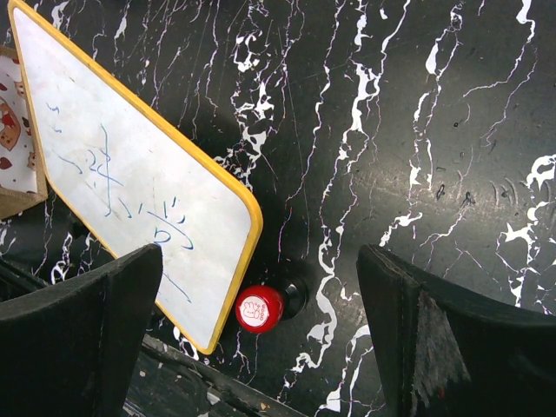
Depth estimate for the point at (123, 219), please. (Unit: centimeters) No need to be exact. Format: JSON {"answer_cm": 32}
Depth estimate for the point at (541, 235), please. (Unit: centimeters) No need to be exact. Format: JSON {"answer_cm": 26}
Depth estimate for the point at (154, 347), please. (Unit: centimeters) No need to be exact. Format: JSON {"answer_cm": 39}
Depth estimate for the point at (44, 393), please. (Unit: centimeters) No need to be exact. Format: JSON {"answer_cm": 7}
Depth estimate for the point at (26, 261), please. (Unit: centimeters) No need to be exact. Format: JSON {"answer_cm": 47}
Depth estimate for the point at (59, 373), please. (Unit: centimeters) No need to be exact. Format: JSON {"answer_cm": 7}
